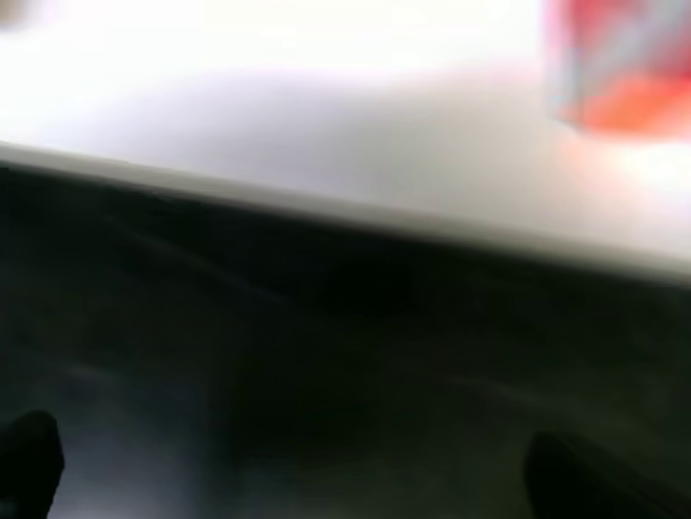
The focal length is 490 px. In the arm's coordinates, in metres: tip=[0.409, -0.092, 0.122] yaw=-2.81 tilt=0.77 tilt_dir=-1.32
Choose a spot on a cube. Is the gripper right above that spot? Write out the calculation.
Cube: at (655, 68)
Going straight down, the gripper lands at: (275, 416)
Gap right in the picture ≈ 0.127 m
Gap up in the picture ≈ 0.121 m
Picture right, in the arm's axes = (cos(yaw), sin(yaw)) = (cos(-2.81), sin(-2.81)) = (-0.946, -0.326)
Picture up, in the arm's axes = (-sin(yaw), cos(yaw)) = (0.326, -0.946)
Move = gap right × picture right + gap up × picture up = 0.127 × (-0.946, -0.326) + 0.121 × (0.326, -0.946) = (-0.081, -0.156) m
Target = tip + move = (0.409, -0.092) + (-0.081, -0.156) = (0.328, -0.248) m
Length of the move = √((-0.081)² + (-0.156)²) = 0.176 m
Lined up (within 0.02 m)? 0.176 ≥ 0.02, so no
